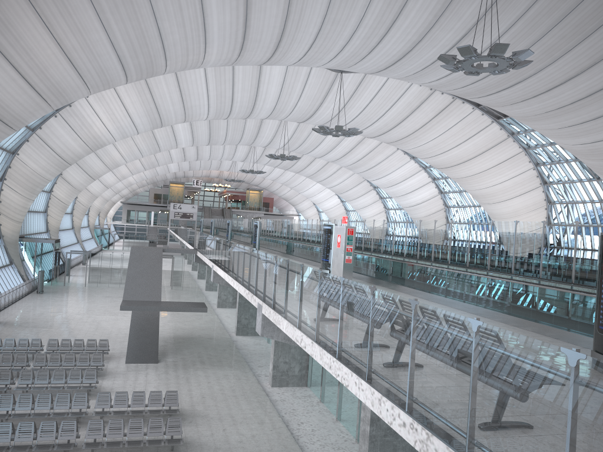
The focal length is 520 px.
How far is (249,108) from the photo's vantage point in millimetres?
45638

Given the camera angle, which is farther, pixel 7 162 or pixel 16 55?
pixel 7 162

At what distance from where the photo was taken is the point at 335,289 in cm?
697

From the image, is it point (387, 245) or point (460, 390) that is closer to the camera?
point (460, 390)

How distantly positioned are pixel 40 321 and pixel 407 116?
33335mm

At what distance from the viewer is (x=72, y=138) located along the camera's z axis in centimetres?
4069

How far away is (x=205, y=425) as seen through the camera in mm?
17051

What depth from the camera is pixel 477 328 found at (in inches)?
154

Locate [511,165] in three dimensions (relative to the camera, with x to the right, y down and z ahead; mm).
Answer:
(19946, -5735, 49615)

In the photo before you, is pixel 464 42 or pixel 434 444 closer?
pixel 434 444

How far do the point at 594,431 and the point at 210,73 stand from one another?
132 feet

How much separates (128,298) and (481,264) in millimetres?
15821

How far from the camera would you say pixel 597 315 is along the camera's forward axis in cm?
714

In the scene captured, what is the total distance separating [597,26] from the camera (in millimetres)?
27073

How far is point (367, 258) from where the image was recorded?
58.9 feet

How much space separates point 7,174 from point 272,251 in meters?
22.3

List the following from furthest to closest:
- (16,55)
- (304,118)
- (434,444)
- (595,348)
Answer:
1. (304,118)
2. (16,55)
3. (595,348)
4. (434,444)

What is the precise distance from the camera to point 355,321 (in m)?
6.21

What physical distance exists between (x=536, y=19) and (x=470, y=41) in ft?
10.9

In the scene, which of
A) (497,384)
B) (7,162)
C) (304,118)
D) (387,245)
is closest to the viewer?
(497,384)

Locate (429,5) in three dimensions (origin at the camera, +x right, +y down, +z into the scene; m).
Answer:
(6.35, -10.96, 25.89)

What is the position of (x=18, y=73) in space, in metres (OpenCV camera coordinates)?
(-12.44, -6.72, 22.96)

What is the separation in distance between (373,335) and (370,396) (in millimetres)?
663
